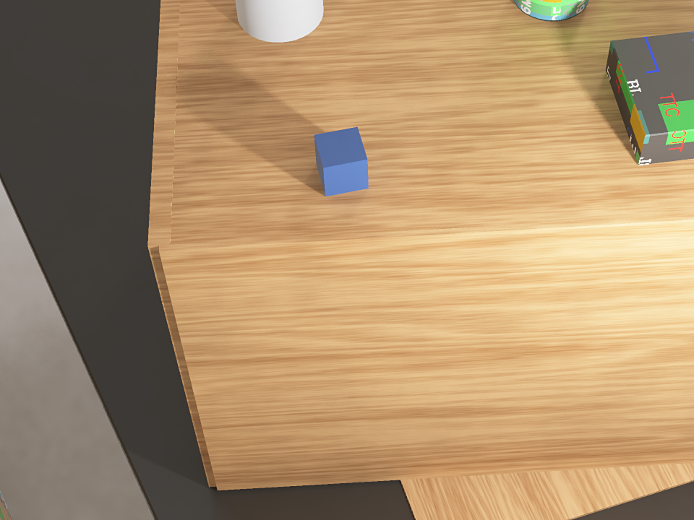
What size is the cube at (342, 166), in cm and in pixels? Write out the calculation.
Physical span: about 3.8 cm
Opposite edges: (336, 131), (347, 191)
Span in the image = sqrt((347 - 336)^2 + (191 - 131)^2) = 61 px
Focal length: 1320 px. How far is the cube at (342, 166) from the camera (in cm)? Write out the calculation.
Distance = focal length * physical span / span in the image = 1320 * 3.8 / 61 = 82.2 cm
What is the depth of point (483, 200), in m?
0.814
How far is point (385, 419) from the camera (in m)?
0.976
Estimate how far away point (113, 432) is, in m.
1.789
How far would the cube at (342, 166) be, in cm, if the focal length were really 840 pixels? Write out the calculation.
Distance = focal length * physical span / span in the image = 840 * 3.8 / 61 = 52.3 cm
